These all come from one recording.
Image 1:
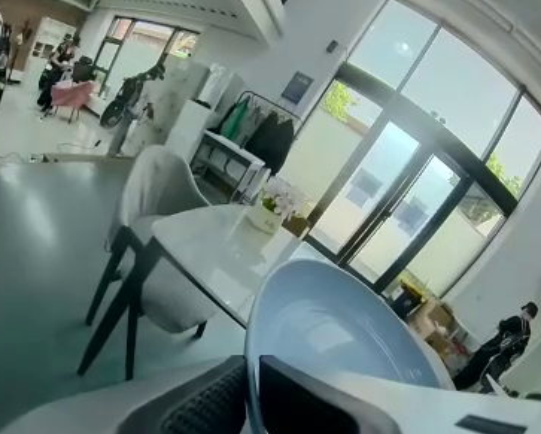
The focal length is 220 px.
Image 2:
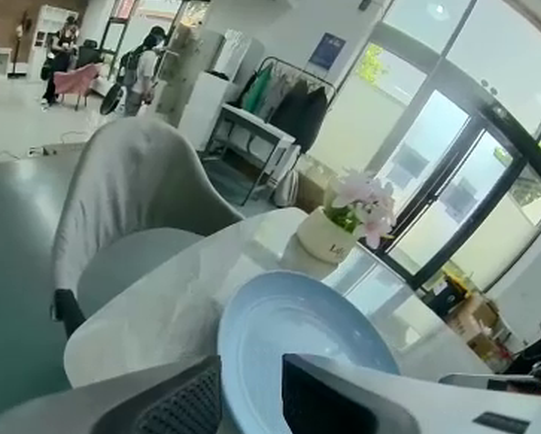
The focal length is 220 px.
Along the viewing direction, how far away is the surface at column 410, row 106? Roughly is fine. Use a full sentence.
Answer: The surface at column 410, row 106 sits 2.6 metres from the camera.
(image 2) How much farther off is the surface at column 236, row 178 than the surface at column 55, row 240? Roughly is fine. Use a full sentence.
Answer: The surface at column 236, row 178 is farther from the camera than the surface at column 55, row 240 by 2.3 metres.
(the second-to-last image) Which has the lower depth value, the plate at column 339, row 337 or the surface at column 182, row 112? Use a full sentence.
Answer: From the camera's viewpoint, the closer of the plate at column 339, row 337 and the surface at column 182, row 112 is the plate at column 339, row 337.
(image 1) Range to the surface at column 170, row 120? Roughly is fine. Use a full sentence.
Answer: The surface at column 170, row 120 lies at roughly 3.2 metres from the camera.
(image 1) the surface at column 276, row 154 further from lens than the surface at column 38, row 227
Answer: yep
